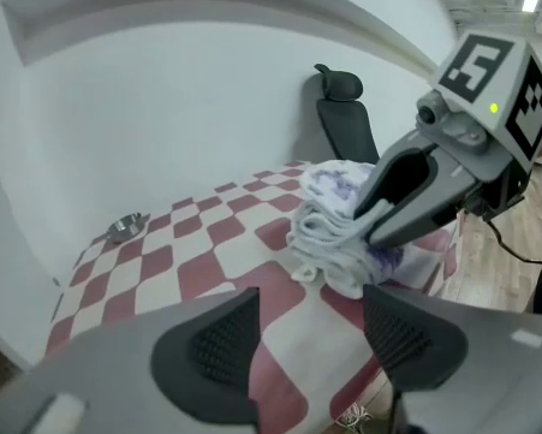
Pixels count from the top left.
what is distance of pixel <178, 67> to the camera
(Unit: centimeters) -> 45.7 cm
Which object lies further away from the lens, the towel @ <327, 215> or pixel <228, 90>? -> pixel <228, 90>
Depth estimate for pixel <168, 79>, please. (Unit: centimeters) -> 46.0 cm
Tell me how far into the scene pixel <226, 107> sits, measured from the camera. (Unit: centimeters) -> 58.0 cm
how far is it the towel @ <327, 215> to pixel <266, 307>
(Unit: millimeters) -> 121 mm
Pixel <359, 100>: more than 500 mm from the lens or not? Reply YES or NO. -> YES
